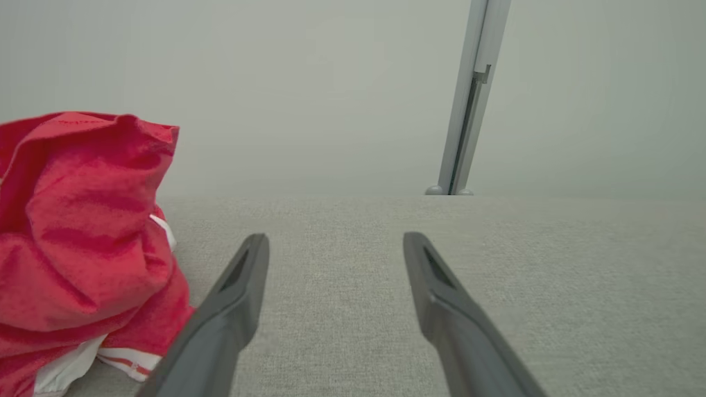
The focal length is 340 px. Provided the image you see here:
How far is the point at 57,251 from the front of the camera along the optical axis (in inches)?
5.59

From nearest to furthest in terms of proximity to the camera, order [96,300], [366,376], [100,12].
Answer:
[96,300], [366,376], [100,12]

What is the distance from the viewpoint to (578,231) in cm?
38.4

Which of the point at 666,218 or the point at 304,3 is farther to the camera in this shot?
the point at 304,3

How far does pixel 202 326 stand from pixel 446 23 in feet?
2.325

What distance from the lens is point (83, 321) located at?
15.0cm

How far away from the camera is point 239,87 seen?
688 millimetres

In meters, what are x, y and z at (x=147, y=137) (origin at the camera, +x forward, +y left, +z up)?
(0.168, 0.102, 0.031)

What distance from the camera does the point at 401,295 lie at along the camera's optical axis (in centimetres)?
27.5

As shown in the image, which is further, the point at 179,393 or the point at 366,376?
the point at 366,376

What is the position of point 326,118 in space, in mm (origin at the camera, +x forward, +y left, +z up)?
(723, 55, 168)

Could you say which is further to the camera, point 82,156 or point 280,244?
point 280,244

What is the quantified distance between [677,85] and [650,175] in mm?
204

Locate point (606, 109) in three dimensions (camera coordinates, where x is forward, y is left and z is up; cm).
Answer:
(71.2, -52.6, 18.5)

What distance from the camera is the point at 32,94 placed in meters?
0.675

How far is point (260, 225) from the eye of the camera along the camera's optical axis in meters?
0.376

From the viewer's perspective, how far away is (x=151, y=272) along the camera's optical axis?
0.176 metres

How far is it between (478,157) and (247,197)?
0.527 metres

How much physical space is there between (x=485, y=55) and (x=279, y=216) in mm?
527

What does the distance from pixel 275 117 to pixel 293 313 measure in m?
0.544

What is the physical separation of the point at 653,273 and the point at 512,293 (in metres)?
0.155

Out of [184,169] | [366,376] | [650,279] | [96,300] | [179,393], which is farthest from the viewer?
[184,169]

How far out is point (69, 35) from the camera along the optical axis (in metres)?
0.629
